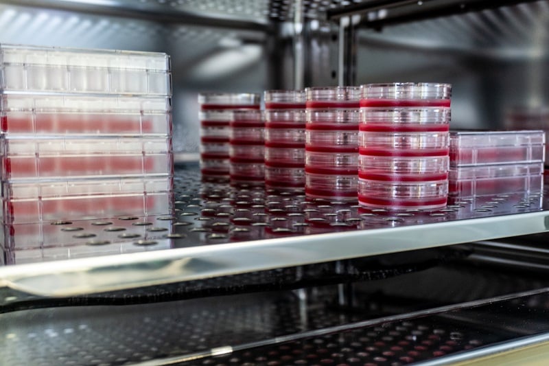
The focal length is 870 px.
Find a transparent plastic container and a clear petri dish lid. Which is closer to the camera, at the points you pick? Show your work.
Transparent plastic container: at (496, 147), depth ≈ 61.2 cm
Clear petri dish lid: at (406, 90), depth ≈ 54.8 cm
Depths: 54.8 < 61.2
Closer to the camera: clear petri dish lid
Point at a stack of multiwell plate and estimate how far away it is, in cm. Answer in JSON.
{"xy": [496, 163], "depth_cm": 61.3}
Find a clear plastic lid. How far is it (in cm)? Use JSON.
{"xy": [495, 171], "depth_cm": 61.5}
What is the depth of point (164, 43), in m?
0.794
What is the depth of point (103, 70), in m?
0.548
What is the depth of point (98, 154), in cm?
54.8
